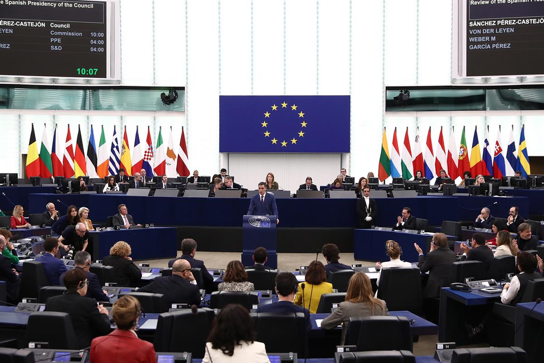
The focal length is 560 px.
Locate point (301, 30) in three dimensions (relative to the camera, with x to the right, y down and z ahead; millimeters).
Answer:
(1267, -6434, 24000)

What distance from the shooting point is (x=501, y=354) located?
3.42 metres

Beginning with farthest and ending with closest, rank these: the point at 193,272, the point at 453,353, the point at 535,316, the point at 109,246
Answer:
the point at 109,246 > the point at 193,272 > the point at 535,316 > the point at 453,353

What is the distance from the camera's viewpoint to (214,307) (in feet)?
18.6

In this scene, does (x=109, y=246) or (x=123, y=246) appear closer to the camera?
(x=123, y=246)

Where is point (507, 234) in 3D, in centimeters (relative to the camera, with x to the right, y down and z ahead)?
(350, 78, 835)

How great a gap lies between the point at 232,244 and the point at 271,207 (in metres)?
2.39

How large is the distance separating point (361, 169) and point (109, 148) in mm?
11123

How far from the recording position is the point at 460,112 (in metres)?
24.5

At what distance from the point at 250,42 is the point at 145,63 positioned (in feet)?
15.3

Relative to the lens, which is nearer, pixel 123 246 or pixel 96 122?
pixel 123 246

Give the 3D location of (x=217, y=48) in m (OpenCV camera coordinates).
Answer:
(-2.35, -5.70, 24.17)

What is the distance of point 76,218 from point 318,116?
13.8 meters

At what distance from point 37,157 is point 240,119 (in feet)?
25.9

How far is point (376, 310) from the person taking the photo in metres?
4.86

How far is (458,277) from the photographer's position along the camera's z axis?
7.39 m

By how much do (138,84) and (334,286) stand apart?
64.4 feet

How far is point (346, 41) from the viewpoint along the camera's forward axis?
24.0 metres

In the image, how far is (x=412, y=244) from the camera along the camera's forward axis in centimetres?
1192

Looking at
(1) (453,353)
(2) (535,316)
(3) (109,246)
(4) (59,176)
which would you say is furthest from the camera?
(4) (59,176)

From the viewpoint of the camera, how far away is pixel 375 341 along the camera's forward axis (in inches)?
170

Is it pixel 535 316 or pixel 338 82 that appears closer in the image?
pixel 535 316

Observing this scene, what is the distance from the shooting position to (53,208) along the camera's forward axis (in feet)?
42.3
